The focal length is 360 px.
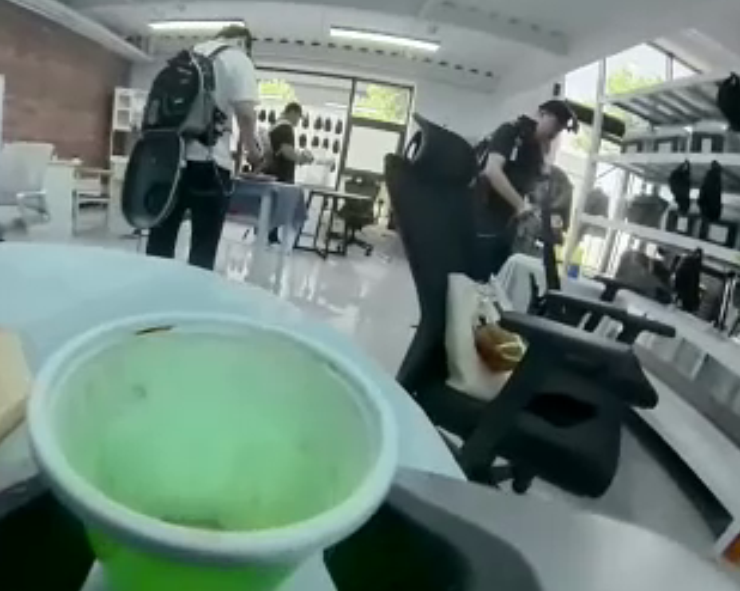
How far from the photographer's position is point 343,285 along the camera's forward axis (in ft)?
11.234

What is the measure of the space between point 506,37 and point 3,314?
4.718 meters

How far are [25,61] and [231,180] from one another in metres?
3.667

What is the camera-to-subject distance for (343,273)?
3.848m

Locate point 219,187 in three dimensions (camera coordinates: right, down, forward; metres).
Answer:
(-0.686, -0.522, 1.577)

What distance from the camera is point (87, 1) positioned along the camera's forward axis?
102.73 inches

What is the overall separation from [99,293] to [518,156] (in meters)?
2.381

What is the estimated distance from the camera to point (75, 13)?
8.238 feet

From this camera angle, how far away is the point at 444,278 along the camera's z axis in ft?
3.174

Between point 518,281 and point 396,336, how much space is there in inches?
34.75

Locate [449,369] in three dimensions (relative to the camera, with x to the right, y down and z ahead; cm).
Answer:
(20.3, 18.5, 97.0)

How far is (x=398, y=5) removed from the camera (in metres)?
3.315

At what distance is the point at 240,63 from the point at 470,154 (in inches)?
45.07

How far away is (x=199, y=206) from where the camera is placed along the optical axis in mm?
1574

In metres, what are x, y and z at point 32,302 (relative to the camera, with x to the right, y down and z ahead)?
(-0.264, 0.009, 0.205)

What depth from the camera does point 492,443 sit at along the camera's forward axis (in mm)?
805

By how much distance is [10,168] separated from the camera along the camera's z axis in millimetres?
1490

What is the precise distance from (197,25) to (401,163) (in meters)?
4.177

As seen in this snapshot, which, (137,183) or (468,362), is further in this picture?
(137,183)
